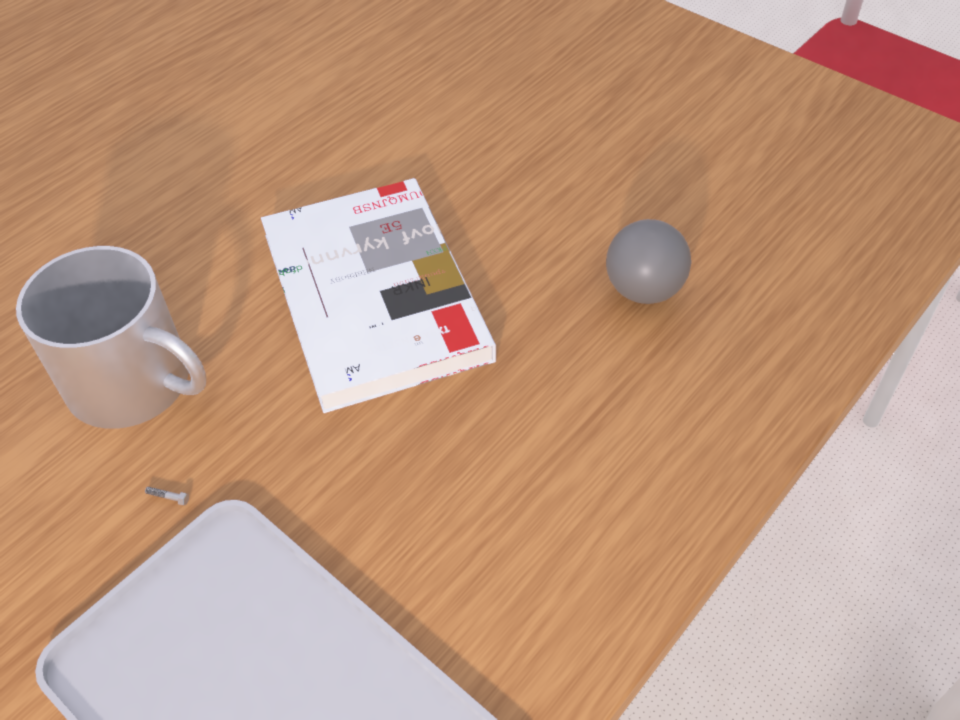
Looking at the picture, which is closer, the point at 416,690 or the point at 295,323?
the point at 416,690

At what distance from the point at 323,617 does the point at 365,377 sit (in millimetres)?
169

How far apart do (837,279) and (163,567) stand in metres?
0.525

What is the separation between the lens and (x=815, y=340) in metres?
0.737

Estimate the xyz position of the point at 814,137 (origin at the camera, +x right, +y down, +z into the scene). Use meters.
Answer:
(0.288, -0.192, 0.876)

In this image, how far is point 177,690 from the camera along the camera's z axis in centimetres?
58.3

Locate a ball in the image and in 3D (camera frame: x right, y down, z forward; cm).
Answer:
(648, 261), at (11.9, -6.9, 71.6)

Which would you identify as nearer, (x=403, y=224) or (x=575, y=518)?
(x=575, y=518)

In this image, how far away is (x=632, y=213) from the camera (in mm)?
822

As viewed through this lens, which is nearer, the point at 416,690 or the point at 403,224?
the point at 416,690

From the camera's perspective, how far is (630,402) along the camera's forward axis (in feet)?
2.316

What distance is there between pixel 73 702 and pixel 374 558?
189mm

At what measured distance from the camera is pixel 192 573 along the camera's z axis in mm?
629

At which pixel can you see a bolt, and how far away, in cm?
(168,495), 66.0 cm

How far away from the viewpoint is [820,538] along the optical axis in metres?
1.673

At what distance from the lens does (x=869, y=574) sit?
1.631 m

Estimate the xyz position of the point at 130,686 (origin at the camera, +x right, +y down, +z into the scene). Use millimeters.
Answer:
(-201, 188, 585)

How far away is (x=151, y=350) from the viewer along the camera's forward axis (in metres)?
0.669

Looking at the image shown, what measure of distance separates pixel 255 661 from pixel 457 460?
18.1 cm
